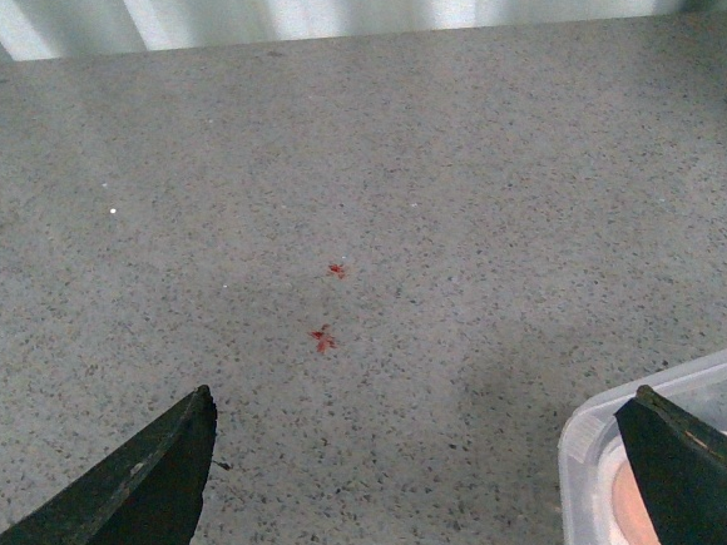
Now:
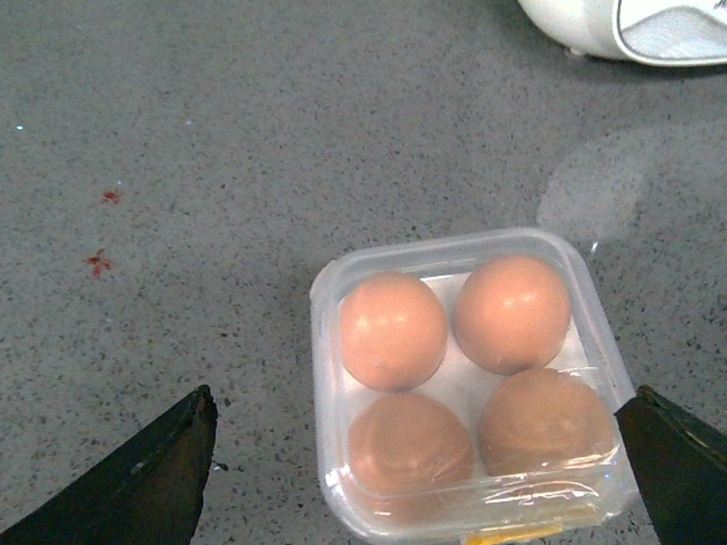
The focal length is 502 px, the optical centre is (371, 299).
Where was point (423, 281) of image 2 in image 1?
out of view
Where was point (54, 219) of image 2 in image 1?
[279, 285]
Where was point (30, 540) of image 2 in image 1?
on the gripper
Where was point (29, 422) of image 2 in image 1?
[250, 501]
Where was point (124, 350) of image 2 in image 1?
[347, 441]
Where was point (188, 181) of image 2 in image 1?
[413, 266]
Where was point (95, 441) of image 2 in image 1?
[316, 540]
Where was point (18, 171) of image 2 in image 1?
[247, 229]
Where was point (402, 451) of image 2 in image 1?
out of view
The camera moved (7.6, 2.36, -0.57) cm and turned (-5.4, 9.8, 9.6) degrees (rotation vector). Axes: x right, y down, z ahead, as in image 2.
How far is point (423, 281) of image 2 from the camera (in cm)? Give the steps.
In image 1: out of view, so can't triangulate
Depth by eye ≈ 17.5 cm
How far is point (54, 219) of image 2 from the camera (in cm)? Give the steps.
In image 1: (279, 285)
Lens distortion: small
Corrected for the turn = (279, 285) rotated by (5.4, -9.8, -9.6) degrees = (181, 260)
Disparity in x = 181 − 54 = 127 px
Pixels from centre = 181 − 371 = -190 px
Depth = (focal length × move right − pixels from centre × move ahead) ÷ disparity = (502 × 7.6 − (-190) × (-0.57)) ÷ 127 = (3815.2 − 108.3) ÷ 127 = 3706.9 ÷ 127 = 29.2 cm
